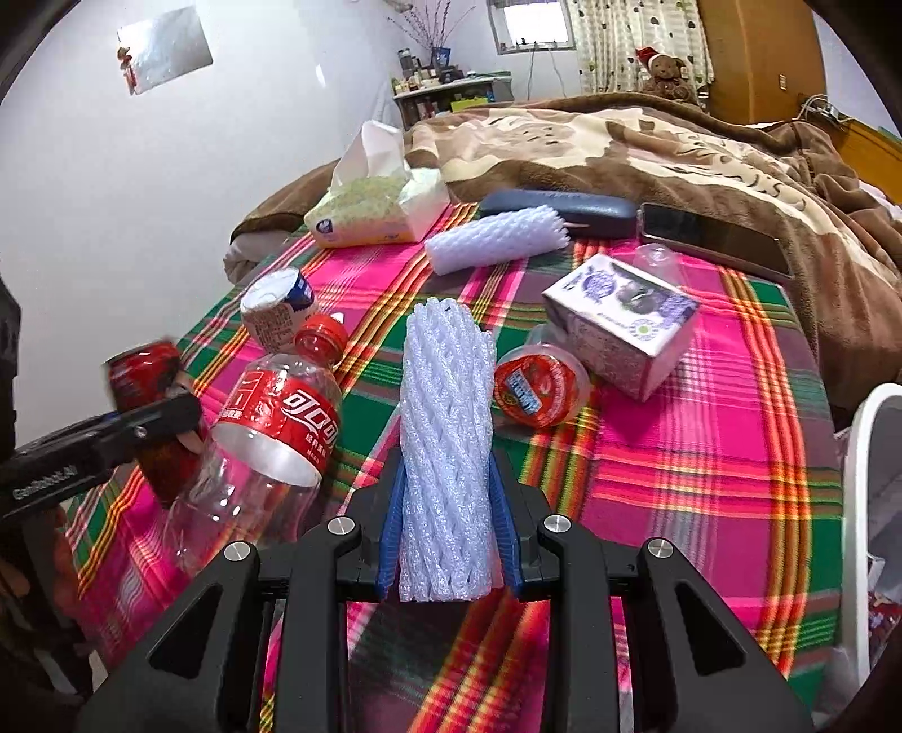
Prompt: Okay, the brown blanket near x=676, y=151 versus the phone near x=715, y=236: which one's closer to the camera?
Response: The phone.

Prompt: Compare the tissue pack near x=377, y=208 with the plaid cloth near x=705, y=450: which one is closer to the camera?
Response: The plaid cloth.

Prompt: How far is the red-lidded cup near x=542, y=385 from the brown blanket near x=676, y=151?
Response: 85.7 centimetres.

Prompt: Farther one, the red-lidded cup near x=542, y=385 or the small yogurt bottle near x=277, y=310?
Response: The small yogurt bottle.

